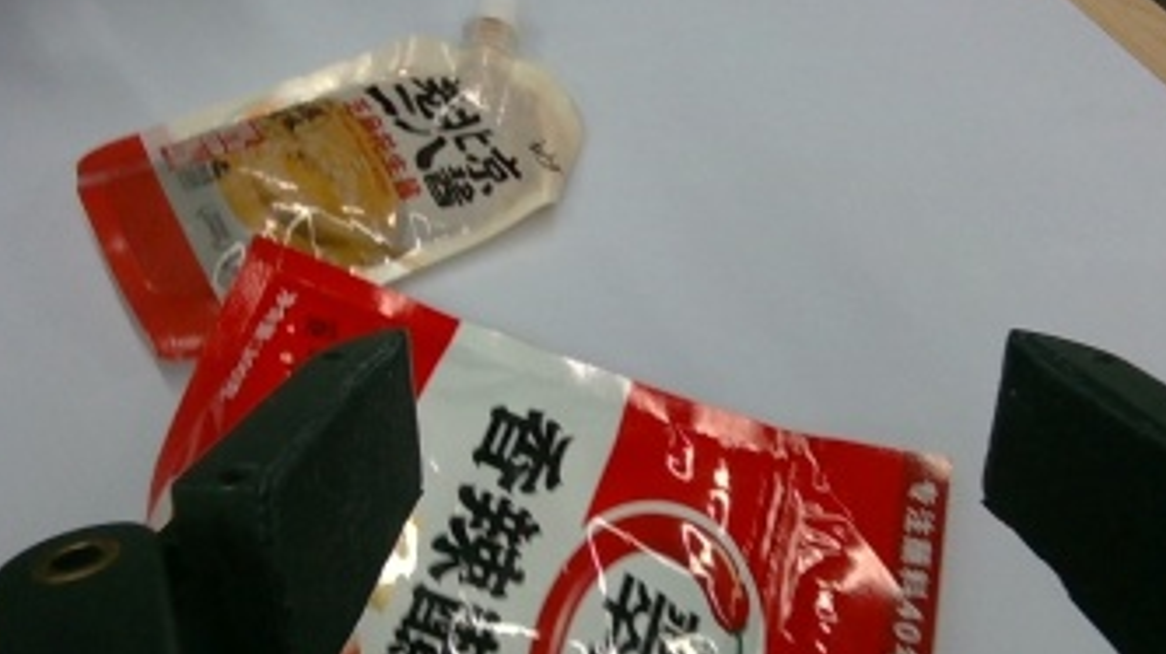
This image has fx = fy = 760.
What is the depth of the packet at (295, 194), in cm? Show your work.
Actual span: about 16.0 cm
Edge pixels: (110, 266), (561, 92)
Apparent span = sqrt((561 - 110)^2 + (266 - 92)^2) = 483 px
Distance = focal length * actual span / apparent span = 760 * 16.0 / 483 = 25.2 cm
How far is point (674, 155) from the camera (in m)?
0.295
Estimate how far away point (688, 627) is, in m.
0.210
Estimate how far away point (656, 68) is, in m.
0.316
